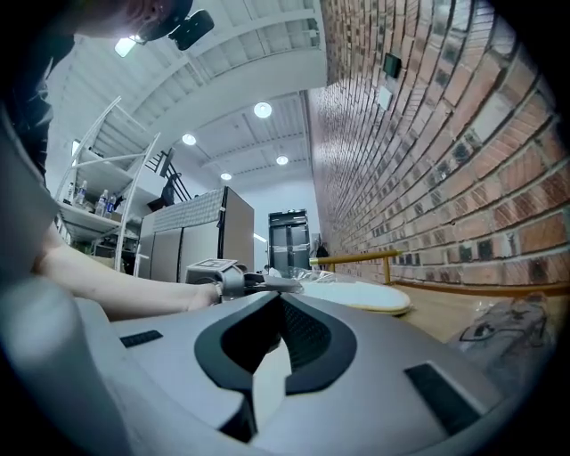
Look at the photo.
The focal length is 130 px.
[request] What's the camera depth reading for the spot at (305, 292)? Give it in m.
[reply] Somewhere near 0.2 m.
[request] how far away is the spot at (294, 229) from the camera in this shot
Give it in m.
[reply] Looks like 6.3 m.
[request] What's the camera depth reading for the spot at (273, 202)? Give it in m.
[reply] 6.7 m, roughly.
